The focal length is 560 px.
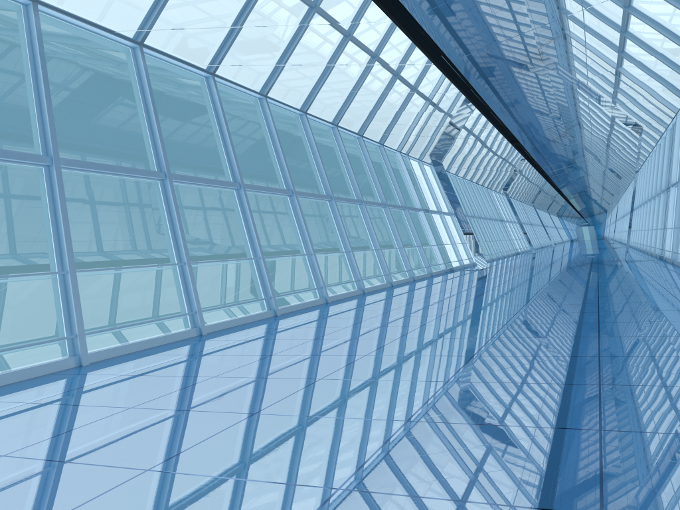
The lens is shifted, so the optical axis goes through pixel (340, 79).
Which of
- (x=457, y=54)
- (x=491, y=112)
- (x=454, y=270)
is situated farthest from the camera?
(x=454, y=270)

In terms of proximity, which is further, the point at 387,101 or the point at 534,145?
the point at 534,145

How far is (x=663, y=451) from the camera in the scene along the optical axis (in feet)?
8.17

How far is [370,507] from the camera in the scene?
7.06 ft

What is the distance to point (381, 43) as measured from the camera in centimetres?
777

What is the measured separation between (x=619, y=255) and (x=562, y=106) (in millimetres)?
13513

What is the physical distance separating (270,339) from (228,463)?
4.23 m

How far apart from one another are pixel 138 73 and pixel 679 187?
14980 mm

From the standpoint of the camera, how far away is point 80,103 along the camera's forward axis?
5065 centimetres

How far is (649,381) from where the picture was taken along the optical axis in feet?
12.0

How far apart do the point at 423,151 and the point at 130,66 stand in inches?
1463

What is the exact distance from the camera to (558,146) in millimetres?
18316

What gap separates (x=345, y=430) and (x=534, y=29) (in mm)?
6300

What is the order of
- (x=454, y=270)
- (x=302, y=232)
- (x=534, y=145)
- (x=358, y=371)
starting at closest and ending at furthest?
(x=358, y=371) → (x=302, y=232) → (x=534, y=145) → (x=454, y=270)

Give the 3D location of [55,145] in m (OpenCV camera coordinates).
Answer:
(-3.44, 0.80, 6.79)

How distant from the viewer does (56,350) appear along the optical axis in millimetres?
44754

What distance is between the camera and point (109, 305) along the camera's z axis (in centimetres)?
4405

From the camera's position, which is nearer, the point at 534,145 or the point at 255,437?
the point at 255,437

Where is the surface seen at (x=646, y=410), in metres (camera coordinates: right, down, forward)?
(1.67, 1.80, 3.07)

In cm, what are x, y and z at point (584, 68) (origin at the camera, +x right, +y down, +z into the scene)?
(463, -21, 1064)

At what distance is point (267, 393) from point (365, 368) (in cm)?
96

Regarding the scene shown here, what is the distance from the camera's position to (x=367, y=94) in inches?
448

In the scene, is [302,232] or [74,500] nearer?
[74,500]
